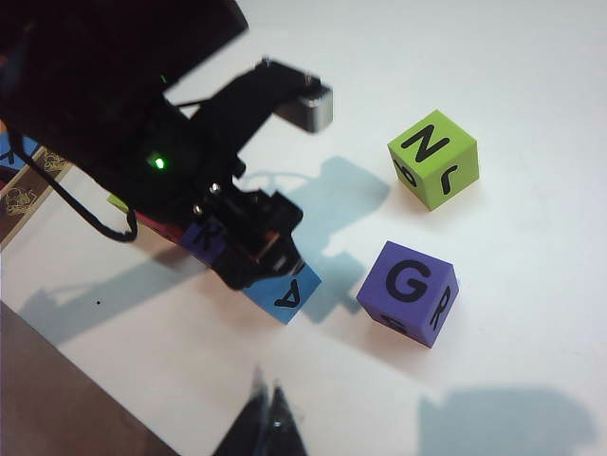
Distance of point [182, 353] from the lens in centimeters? About 39.8cm
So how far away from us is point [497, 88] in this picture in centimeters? About 41.4cm
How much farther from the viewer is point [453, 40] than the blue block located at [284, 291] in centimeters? About 10.9cm
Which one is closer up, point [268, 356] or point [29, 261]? Point [268, 356]
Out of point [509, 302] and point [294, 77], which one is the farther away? Point [509, 302]
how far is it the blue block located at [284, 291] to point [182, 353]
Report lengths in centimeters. About 12.2cm
